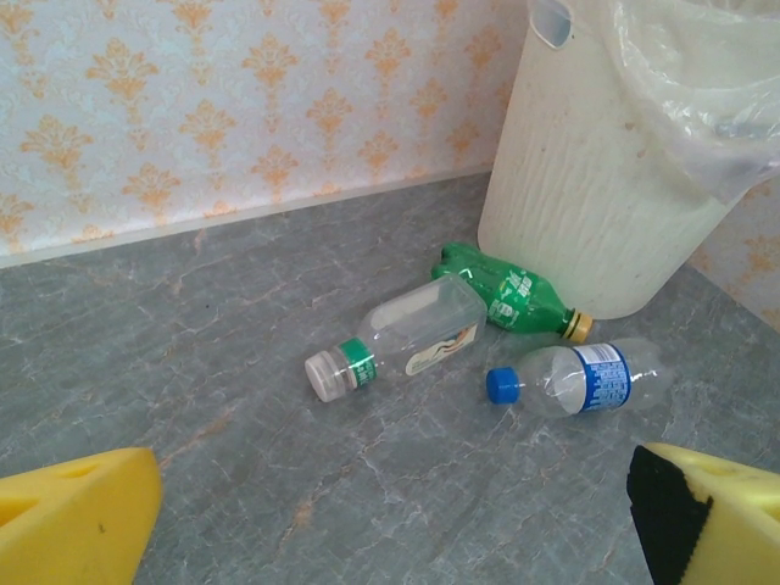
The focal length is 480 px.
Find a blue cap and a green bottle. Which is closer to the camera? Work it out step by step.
Blue cap: pixel (502, 383), depth ≈ 39.6 cm
Green bottle: pixel (524, 304), depth ≈ 45.3 cm
Compare the depths: 39.6 < 45.3
Closer to the camera: blue cap
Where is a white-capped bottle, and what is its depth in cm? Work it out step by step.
Location: (432, 322)
Edges: (311, 383), (480, 299)
Size in the image = √((480 - 311)² + (383 - 299)²) = 189 px
True size ≈ 16.4 cm
Depth = focal length · true size / size in the image = 480 · 16.4 / 189 = 41.7 cm
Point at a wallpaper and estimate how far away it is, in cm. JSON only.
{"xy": [163, 112], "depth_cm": 48.6}
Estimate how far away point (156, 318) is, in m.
0.45
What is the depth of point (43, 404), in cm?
37.5
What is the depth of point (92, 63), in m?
0.43
